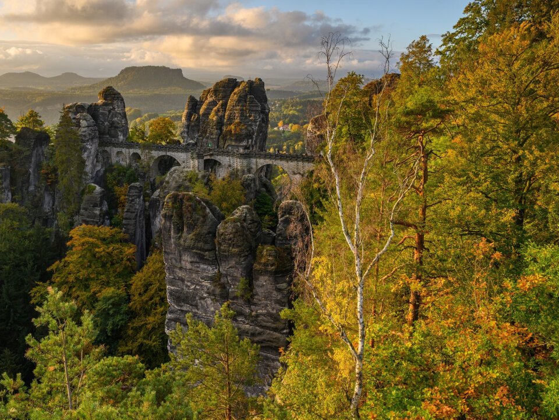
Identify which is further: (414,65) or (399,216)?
(414,65)

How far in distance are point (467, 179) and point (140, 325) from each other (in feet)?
83.6

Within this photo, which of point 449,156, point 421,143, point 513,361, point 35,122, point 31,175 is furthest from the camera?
point 35,122

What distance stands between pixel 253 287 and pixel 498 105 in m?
15.4

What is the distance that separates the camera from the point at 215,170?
47.6 m

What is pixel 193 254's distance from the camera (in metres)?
22.8

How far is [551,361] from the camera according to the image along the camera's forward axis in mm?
9008

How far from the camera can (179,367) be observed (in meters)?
13.5

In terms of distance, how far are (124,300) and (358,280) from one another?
25.9 metres

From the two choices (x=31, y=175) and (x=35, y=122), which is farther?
(x=35, y=122)

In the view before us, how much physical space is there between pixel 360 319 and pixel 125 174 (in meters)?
45.9

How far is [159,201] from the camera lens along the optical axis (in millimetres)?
36877

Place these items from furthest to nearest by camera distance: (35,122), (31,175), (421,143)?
(35,122), (31,175), (421,143)

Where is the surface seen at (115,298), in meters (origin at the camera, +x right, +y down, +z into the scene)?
(-13.49, 7.23, 28.64)

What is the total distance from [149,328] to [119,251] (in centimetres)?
870

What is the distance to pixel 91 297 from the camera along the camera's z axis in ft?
98.8

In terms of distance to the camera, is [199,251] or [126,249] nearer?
[199,251]

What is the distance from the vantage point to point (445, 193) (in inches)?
473

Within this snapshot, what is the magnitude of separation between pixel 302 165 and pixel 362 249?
107ft

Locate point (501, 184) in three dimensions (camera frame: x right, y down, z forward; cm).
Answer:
(741, -87, 1197)

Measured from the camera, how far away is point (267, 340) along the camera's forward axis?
69.3 feet

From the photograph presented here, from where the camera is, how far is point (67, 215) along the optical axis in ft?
132

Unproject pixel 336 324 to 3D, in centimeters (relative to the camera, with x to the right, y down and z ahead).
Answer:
(149, 298, 920)
